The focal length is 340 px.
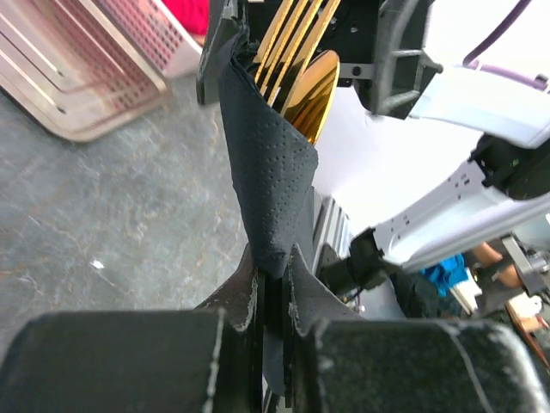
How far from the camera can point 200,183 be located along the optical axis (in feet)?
1.710

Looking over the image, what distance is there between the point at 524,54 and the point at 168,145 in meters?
0.665

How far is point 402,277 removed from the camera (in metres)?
0.912

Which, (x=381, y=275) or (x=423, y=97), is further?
(x=381, y=275)

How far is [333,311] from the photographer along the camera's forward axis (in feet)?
0.256

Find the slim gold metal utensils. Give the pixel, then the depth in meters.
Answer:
[301,72], 0.107 meters

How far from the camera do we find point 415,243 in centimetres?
53.2

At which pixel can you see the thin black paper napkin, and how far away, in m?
(271, 172), 0.103 m

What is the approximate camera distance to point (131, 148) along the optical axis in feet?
1.463

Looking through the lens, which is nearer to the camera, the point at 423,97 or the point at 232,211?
the point at 423,97

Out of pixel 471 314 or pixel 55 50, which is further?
pixel 471 314

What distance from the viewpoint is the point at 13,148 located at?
32.8cm

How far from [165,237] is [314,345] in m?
0.411

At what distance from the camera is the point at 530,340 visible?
3131 millimetres

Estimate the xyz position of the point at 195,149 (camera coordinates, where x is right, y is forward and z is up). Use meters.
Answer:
(-0.139, 0.555, 0.097)

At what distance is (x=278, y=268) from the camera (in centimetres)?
10.8

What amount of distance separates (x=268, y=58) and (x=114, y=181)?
353 millimetres

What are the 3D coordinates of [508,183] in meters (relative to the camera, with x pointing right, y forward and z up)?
(0.291, 0.424, 0.031)

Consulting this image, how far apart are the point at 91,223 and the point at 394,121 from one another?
2.170ft
